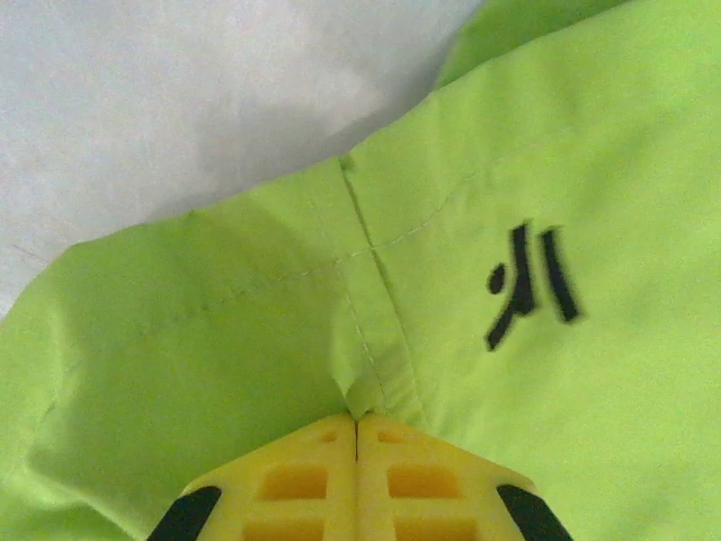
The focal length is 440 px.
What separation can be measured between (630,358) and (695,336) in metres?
0.022

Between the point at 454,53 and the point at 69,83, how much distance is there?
9.2cm

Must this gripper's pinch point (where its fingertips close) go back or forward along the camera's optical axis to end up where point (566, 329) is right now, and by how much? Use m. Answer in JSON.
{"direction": "forward", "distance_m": 0.031}

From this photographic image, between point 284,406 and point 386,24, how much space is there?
0.314ft

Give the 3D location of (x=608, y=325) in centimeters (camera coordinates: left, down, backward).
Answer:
(-7.4, 1.5, -12.7)

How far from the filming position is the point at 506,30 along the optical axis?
11.3cm

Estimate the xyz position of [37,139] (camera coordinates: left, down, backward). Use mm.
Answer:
(73, -31, -101)

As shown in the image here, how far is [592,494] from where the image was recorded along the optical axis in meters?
0.141

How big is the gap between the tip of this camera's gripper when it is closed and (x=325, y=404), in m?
0.013

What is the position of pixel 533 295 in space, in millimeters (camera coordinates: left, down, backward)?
(-49, 7, -120)

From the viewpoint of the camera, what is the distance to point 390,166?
0.352ft

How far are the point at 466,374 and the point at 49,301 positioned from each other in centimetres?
10.3

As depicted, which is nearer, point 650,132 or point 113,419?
point 113,419

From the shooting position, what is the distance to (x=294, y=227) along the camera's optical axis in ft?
0.345

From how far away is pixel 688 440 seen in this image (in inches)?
5.54

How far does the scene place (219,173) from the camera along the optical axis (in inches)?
4.36

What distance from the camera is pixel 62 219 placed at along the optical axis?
10.6 cm

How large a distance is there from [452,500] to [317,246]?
0.206ft

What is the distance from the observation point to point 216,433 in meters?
0.097

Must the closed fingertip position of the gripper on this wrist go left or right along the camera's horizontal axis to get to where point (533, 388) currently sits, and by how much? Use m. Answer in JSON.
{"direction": "right", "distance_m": 0.050}

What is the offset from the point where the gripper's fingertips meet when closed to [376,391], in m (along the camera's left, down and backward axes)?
(-0.005, -0.006, -0.014)

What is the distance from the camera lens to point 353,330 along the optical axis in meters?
0.106

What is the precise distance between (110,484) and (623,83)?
155 mm
